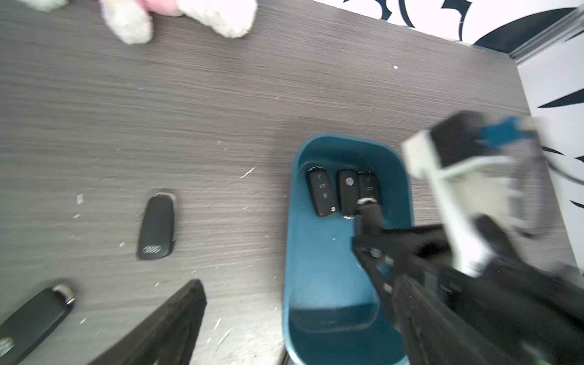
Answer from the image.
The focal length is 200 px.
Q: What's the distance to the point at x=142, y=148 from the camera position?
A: 10.3 in
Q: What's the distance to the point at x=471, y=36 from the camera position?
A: 21.1 in
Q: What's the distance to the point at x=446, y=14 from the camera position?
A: 18.9 in
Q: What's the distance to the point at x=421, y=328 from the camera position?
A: 3.0 in
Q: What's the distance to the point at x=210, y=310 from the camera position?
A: 9.5 in
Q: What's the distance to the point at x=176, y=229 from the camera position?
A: 9.9 in
